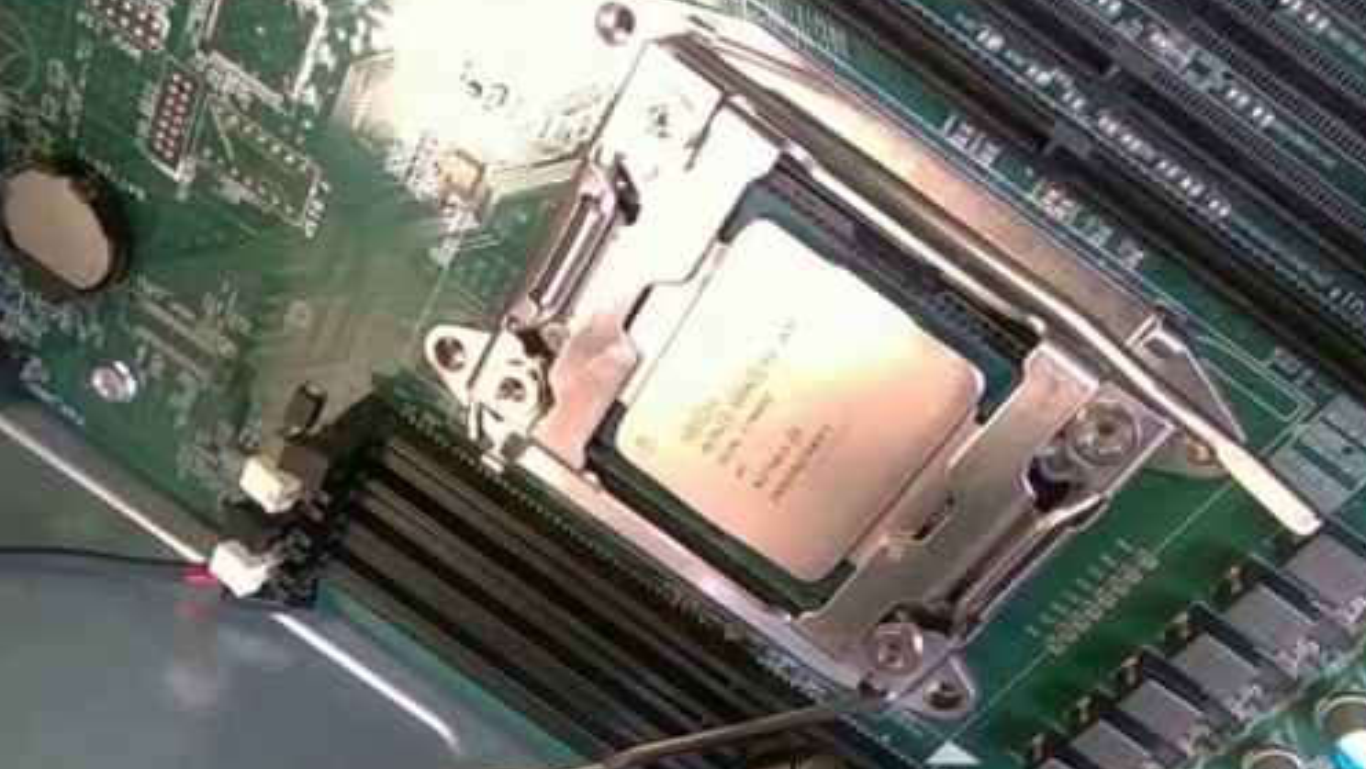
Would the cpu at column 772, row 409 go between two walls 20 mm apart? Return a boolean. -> False
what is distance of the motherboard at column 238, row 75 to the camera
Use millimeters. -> 159 mm.
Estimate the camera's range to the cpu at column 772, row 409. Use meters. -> 0.150 m.
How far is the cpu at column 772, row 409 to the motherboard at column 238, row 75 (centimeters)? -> 9.3 cm.
